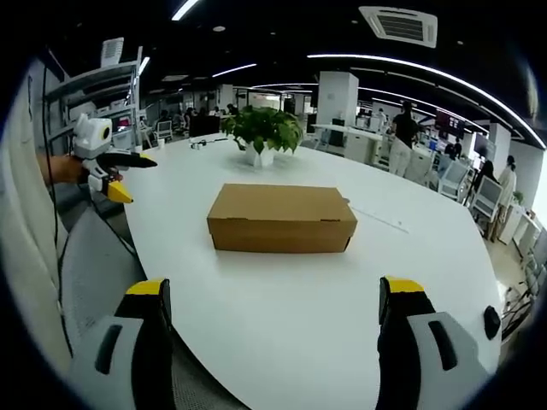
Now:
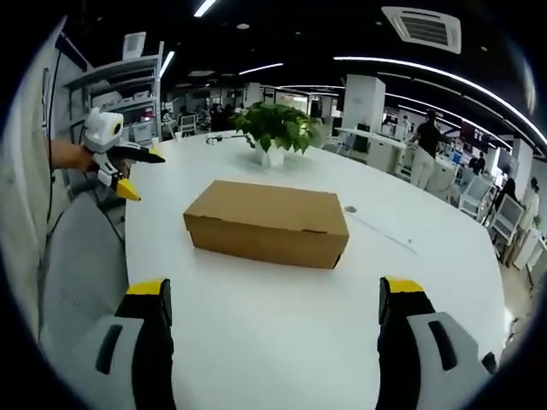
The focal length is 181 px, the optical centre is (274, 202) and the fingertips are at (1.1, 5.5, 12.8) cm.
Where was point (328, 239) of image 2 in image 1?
[339, 226]
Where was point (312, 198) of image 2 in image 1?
[317, 193]
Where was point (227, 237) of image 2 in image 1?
[250, 234]
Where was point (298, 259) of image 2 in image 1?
[314, 246]
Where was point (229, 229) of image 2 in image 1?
[251, 227]
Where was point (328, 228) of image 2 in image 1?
[339, 217]
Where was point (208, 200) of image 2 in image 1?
[225, 202]
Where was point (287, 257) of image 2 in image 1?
[304, 246]
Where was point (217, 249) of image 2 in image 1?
[236, 248]
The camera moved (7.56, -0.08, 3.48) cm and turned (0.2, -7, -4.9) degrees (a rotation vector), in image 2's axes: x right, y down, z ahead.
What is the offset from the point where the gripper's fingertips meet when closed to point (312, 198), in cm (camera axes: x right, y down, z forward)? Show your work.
In image 1: (317, 193)
Lens distortion: small
With the camera's turn undone = (317, 193) rotated by (-0.2, 7, 4.9) degrees = (342, 198)
Shift in x = 342 - 312 = 30 px
Pixels from centre = 342 - 274 = 68 px
Depth = (focal length * move right - pixels from centre * move ahead) / shift = (181 * 7.56 - 68 * 3.48) / 30 = (1368.36 - 236.64) / 30 = 1131.72 / 30 = 37.7 cm
Right of the camera = (x - centre x) * depth / focal length = (312 - 274) * 37.7 / 181 = 7.9 cm
Down from the camera = (y - centre y) * depth / focal length = (198 - 202) * 37.7 / 181 = -0.8 cm
Offset = (right, down, depth) - fingertips = (7.9, -0.8, 37.7) - (1.1, 5.5, 12.8) = (6.8, -6.3, 24.9) cm
If I closed now, would that point be between the fingertips? no
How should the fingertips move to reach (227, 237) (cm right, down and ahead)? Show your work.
In image 1: (250, 234)
Lens distortion: small
With the camera's turn undone = (250, 234) rotated by (-0.2, 7, 4.9) degrees = (270, 233)
Shift in x = 270 - 227 = 43 px
Pixels from centre = 270 - 274 = -4 px
Depth = (focal length * move right - pixels from centre * move ahead) / shift = (181 * 7.56 - (-4) * 3.48) / 43 = (1368.36 - (-13.92)) / 43 = 1382.28 / 43 = 32.1 cm
Right of the camera: about -8.6 cm
Down from the camera: about 6.4 cm
Offset = (right, down, depth) - fingertips = (-8.6, 6.4, 32.1) - (1.1, 5.5, 12.8) = (-9.7, 0.9, 19.3) cm
If I closed now, would that point be between the fingertips? no
